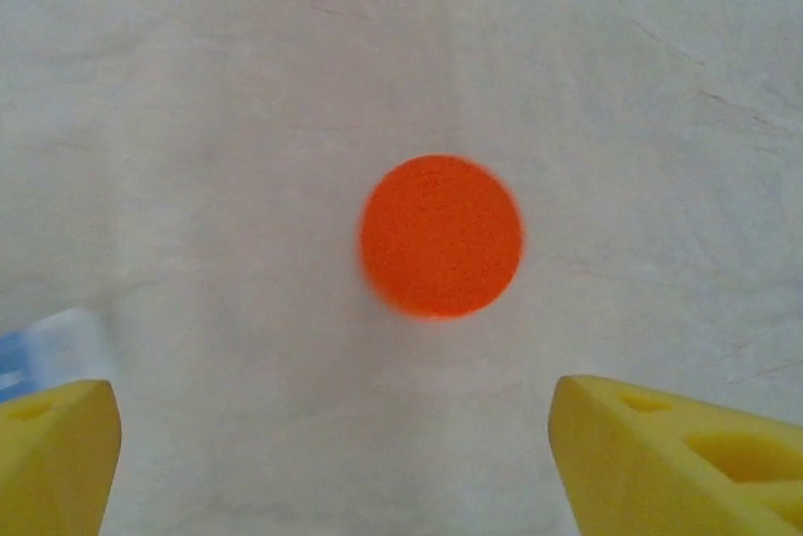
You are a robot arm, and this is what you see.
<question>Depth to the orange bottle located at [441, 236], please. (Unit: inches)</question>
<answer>About 7.0 inches from the camera.</answer>
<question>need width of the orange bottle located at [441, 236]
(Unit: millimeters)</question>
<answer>I'd put it at 50 millimeters.</answer>
